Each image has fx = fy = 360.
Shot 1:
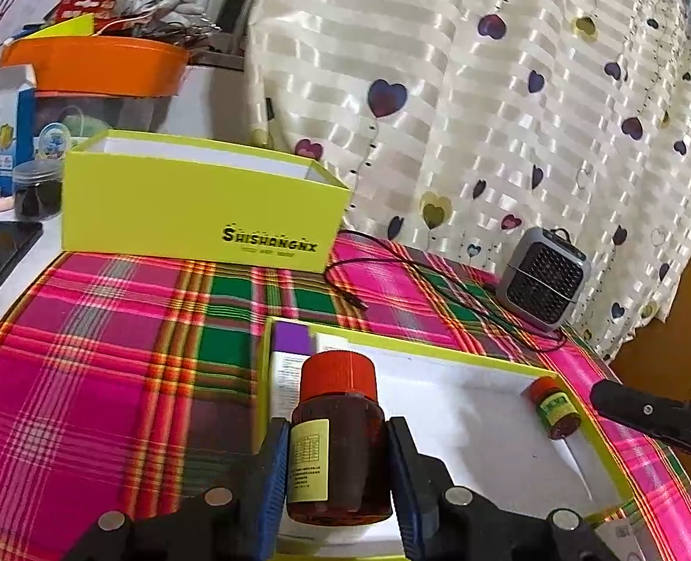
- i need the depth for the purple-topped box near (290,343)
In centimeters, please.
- 20.6 centimetres
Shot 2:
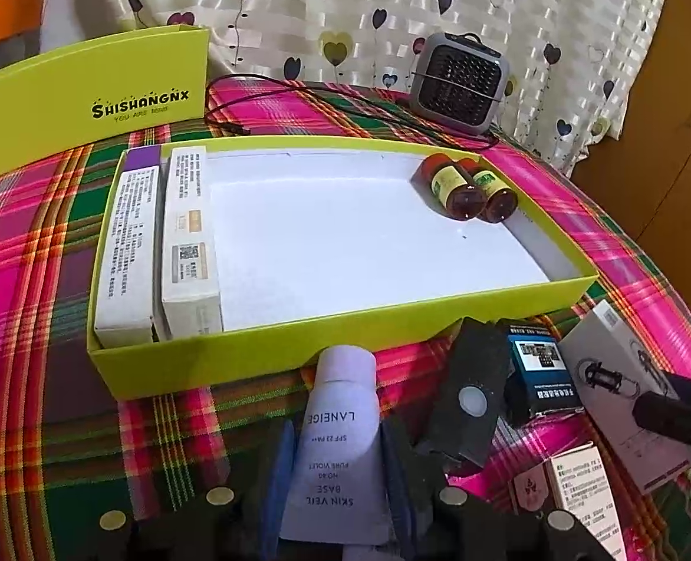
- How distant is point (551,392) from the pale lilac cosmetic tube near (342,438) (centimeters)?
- 10.5 centimetres
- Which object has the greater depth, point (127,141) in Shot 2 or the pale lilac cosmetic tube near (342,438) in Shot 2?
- point (127,141) in Shot 2
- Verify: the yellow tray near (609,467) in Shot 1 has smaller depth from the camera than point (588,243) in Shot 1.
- yes
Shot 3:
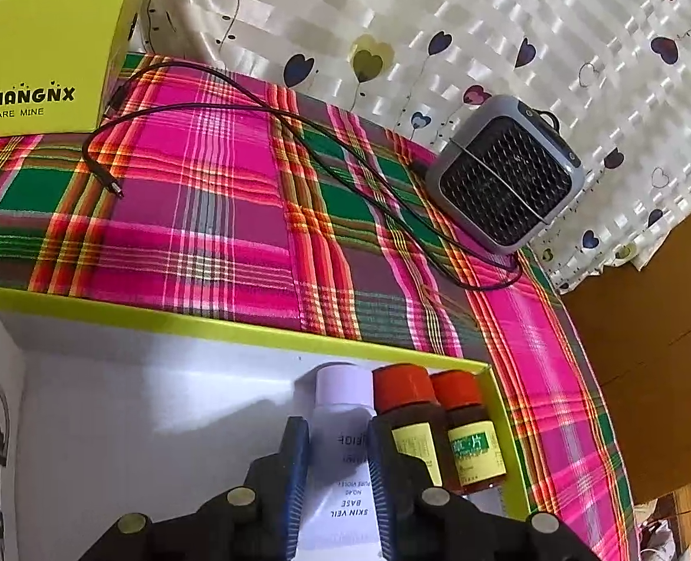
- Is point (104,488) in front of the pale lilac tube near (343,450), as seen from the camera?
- yes
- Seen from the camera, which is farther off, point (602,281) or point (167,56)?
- point (602,281)
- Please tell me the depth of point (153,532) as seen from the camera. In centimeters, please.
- 5.8 centimetres
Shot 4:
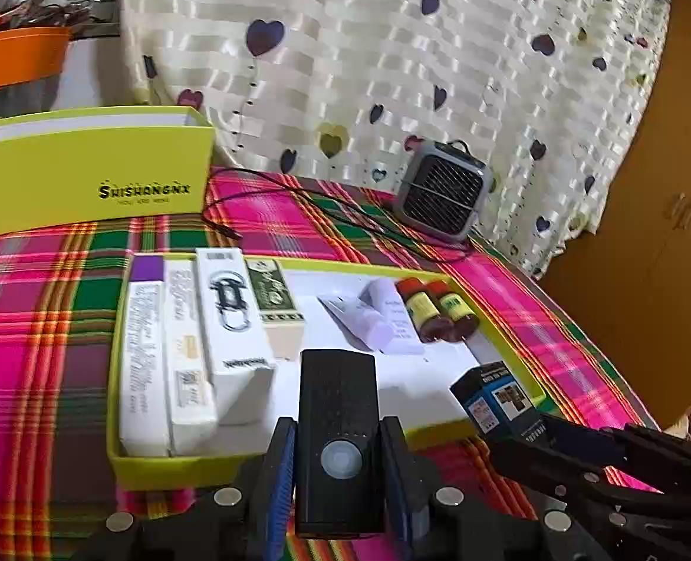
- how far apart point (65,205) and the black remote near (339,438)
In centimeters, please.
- 33.6 centimetres
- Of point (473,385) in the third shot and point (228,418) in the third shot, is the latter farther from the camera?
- no
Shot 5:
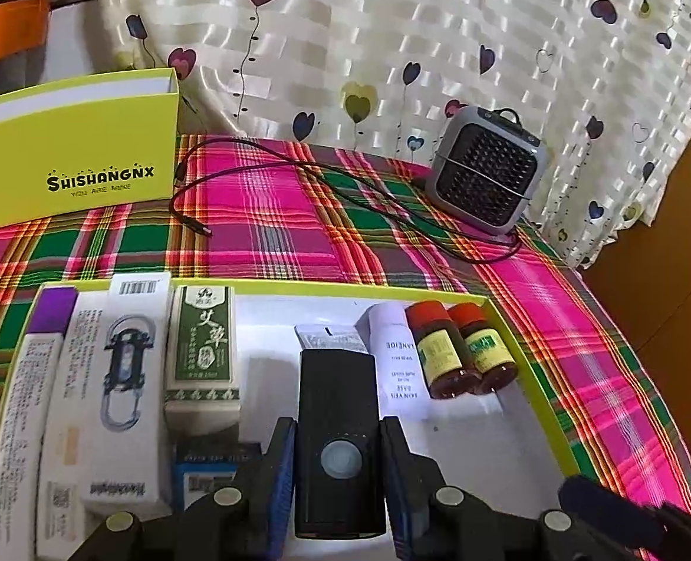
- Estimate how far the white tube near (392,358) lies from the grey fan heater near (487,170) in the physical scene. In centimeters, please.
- 27.6 centimetres
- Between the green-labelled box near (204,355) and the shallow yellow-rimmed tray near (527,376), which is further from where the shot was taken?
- the shallow yellow-rimmed tray
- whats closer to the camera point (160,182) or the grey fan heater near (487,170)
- point (160,182)
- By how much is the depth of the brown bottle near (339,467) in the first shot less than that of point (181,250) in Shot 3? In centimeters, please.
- 6.6 centimetres
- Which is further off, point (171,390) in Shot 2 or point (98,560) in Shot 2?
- point (171,390) in Shot 2
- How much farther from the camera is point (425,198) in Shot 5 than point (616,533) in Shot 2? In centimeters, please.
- 35.2 centimetres
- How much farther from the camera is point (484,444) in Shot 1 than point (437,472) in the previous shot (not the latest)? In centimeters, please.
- 14.9 centimetres
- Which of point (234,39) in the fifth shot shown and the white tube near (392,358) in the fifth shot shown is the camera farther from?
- point (234,39) in the fifth shot shown
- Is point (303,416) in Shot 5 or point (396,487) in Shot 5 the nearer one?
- point (396,487) in Shot 5
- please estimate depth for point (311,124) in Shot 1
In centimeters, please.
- 52.8 centimetres
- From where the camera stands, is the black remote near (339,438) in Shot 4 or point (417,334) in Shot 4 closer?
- the black remote near (339,438) in Shot 4
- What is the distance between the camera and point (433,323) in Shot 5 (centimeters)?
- 20.8 centimetres
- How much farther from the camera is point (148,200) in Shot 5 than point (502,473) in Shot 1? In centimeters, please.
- 6.6 centimetres
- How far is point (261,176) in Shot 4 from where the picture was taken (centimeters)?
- 51.4 centimetres
